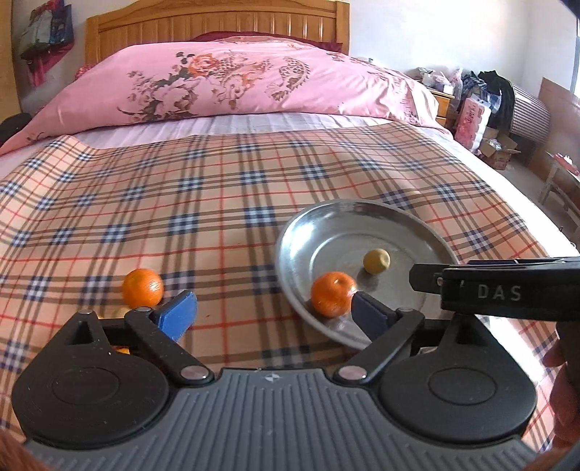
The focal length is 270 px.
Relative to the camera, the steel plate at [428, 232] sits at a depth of 12 inches.
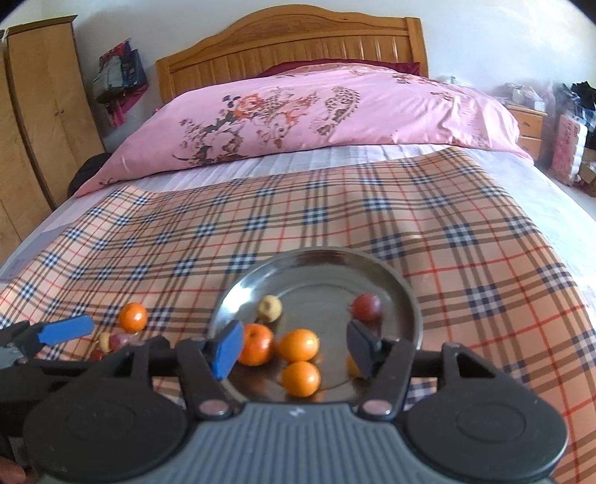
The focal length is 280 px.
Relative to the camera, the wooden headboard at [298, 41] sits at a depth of 57 inches.
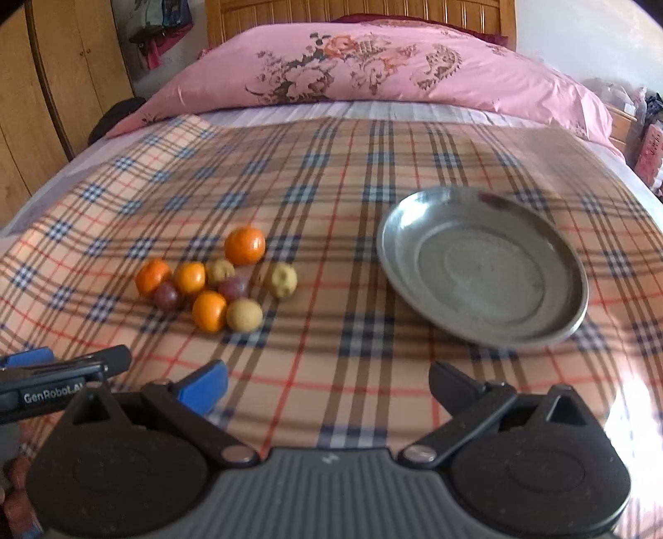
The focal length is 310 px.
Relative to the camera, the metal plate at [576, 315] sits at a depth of 8 inches.
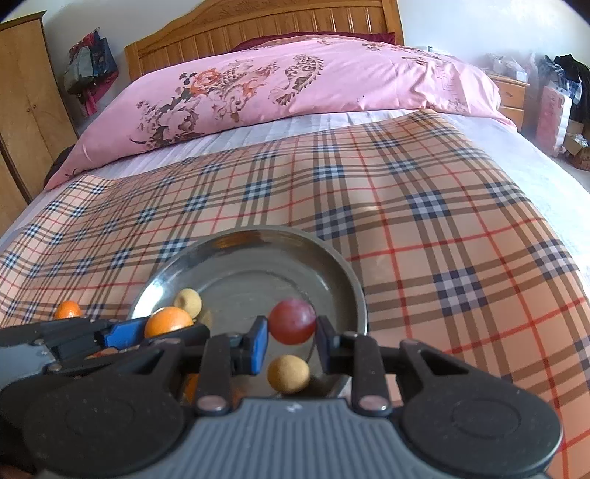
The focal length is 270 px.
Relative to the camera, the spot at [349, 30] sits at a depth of 51 inches.
